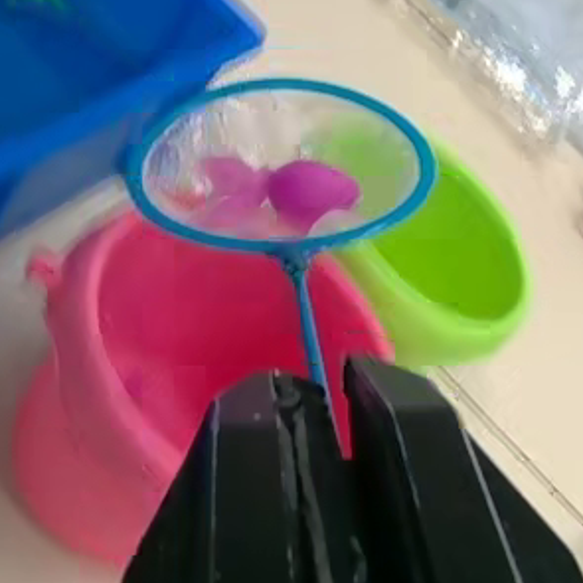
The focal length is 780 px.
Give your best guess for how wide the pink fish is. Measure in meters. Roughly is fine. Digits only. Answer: 0.02
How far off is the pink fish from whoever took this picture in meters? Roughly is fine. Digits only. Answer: 0.19
